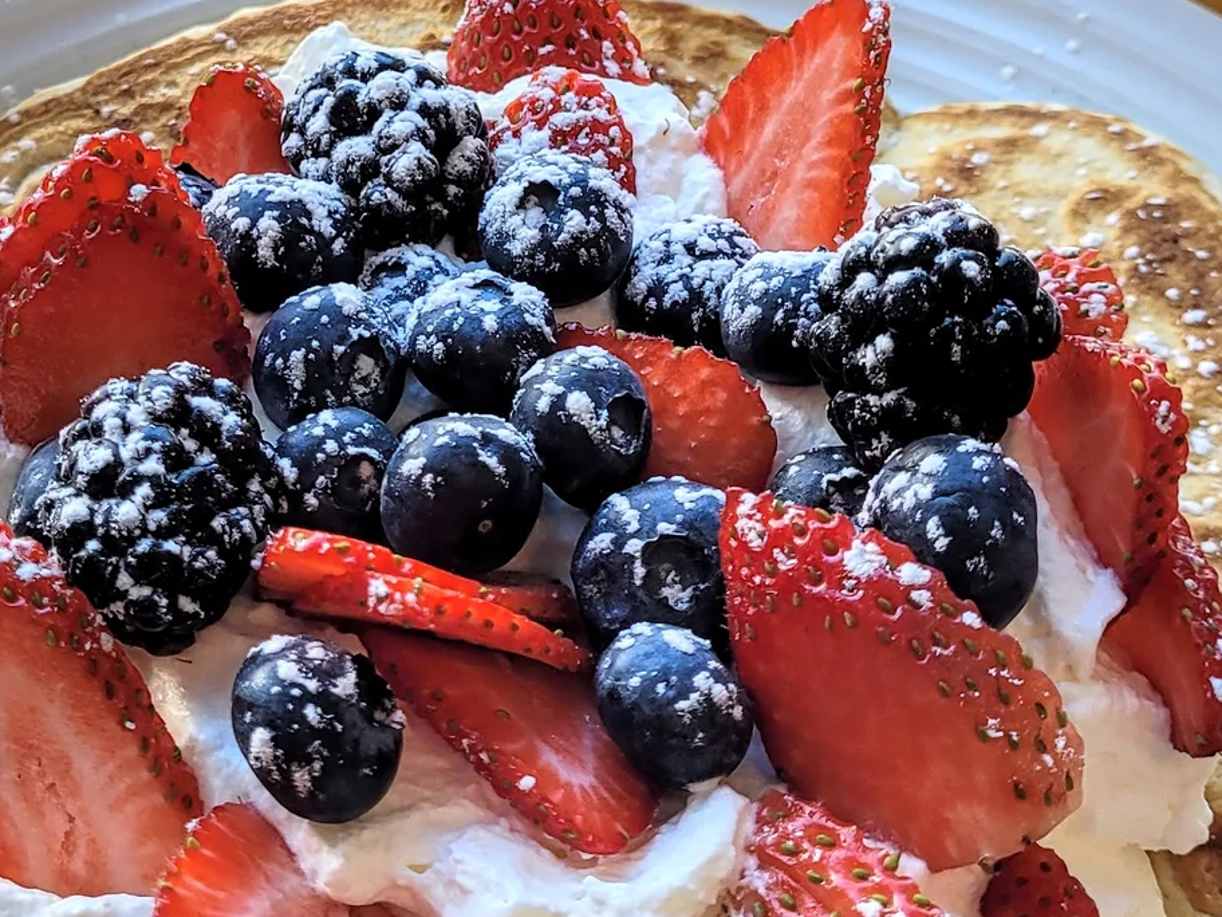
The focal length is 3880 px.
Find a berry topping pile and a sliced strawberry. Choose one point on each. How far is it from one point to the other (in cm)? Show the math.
Berry topping pile: at (631, 464), depth ≈ 38.4 cm
Sliced strawberry: at (889, 689), depth ≈ 36.0 cm
Difference in the image plane ≈ 3.1 cm
Depth difference = 38.4 - 36.0 = 2.4 cm
Straight-line distance = √(difference in the image plane² + depth difference²) = √(3.1² + 2.4²) = 3.9 cm
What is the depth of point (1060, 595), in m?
0.382
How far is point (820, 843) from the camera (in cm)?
35.9
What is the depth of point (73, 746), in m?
0.372
